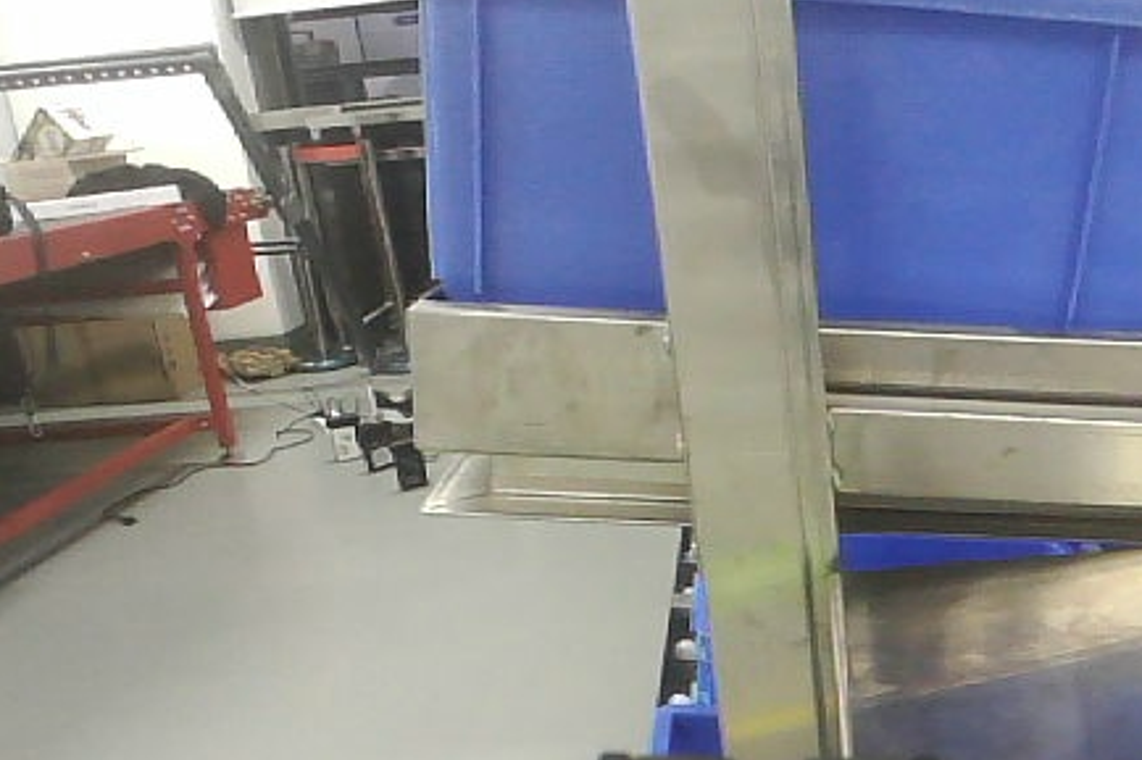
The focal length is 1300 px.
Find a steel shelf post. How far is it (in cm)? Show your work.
Pixel: (735, 366)
Opposite edges: (682, 410), (823, 397)
Span in pixels = √((823 - 682)² + (410 - 397)²) = 142 px
True span ≈ 6.1 cm
Distance from the camera = focal length × true span / span in pixels = 1300 × 6.1 / 142 = 55.8 cm
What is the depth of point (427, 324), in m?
0.591
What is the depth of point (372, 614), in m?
2.752
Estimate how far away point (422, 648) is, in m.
2.549
